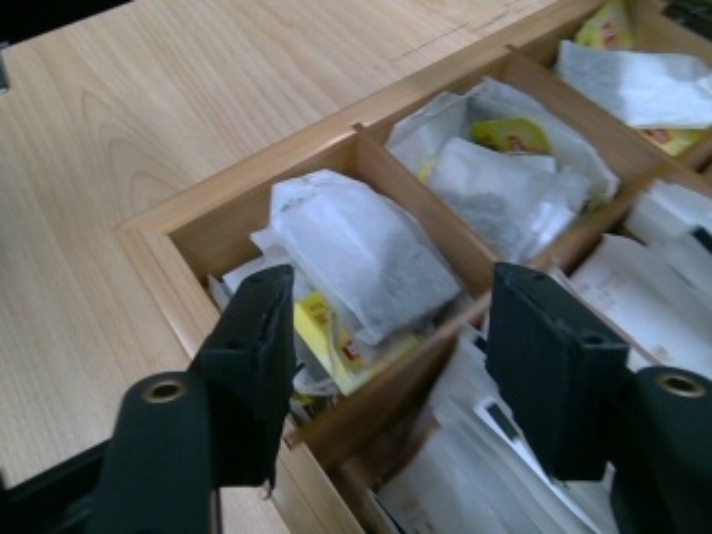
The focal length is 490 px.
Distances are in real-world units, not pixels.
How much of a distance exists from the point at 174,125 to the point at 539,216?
7.97 inches

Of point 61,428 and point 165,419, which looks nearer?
point 165,419

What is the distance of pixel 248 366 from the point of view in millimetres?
68

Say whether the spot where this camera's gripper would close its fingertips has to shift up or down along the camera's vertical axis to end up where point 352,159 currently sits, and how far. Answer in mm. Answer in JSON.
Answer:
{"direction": "up", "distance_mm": 42}

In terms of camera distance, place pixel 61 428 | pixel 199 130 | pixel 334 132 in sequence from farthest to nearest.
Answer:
pixel 199 130 → pixel 61 428 → pixel 334 132

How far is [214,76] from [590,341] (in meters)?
0.269

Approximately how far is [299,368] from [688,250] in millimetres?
113

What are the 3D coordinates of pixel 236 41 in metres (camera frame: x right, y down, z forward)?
(-0.073, -0.139, 0.297)

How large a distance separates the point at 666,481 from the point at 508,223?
0.100m

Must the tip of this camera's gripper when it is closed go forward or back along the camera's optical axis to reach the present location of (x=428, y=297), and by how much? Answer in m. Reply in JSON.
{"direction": "forward", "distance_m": 0.020}

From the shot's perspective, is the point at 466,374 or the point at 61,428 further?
the point at 61,428

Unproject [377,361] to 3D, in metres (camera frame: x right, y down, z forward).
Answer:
(0.006, 0.025, 0.128)

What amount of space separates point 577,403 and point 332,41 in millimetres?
281

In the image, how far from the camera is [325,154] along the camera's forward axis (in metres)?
0.152

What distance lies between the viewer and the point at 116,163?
246 mm

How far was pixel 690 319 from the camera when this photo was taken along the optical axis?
0.126 meters

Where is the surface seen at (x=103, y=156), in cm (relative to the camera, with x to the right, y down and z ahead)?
(-13.1, -5.7, 24.9)

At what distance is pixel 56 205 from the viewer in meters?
0.232

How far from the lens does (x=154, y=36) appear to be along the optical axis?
299mm

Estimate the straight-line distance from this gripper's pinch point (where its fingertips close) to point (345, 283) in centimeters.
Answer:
2.2

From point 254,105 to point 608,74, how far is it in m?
0.175

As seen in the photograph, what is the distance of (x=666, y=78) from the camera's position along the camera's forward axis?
182mm

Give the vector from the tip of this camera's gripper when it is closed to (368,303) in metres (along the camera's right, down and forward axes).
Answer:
(-0.005, 0.003, 0.015)

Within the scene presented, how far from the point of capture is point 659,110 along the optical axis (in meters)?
0.174

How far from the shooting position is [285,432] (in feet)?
0.355

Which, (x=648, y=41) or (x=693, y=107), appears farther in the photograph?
(x=648, y=41)

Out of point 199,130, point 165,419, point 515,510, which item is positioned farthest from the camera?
point 199,130
